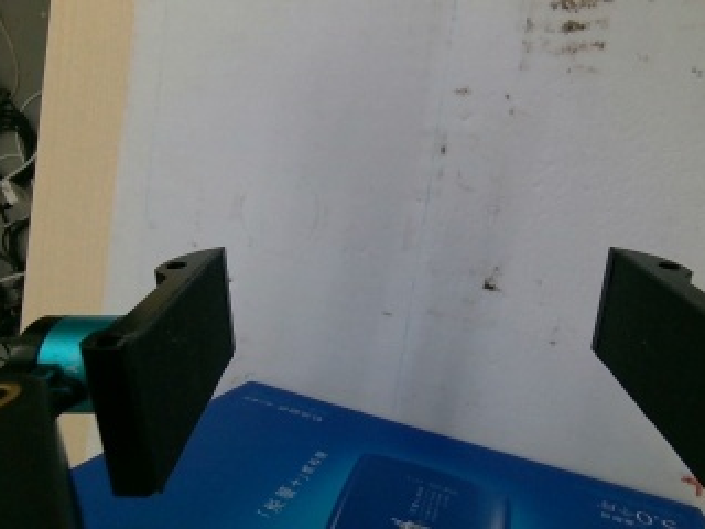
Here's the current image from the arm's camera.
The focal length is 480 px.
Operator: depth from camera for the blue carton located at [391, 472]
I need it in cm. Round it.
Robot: Estimated at 21 cm.
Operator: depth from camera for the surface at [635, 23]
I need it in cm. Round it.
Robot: Estimated at 22 cm.
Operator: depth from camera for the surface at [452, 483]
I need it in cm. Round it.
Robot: Estimated at 21 cm.
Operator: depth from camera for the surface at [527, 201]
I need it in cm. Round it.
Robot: Estimated at 24 cm.
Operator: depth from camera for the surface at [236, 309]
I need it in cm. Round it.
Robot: Estimated at 30 cm.
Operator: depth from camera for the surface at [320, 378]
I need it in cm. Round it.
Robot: Estimated at 28 cm.
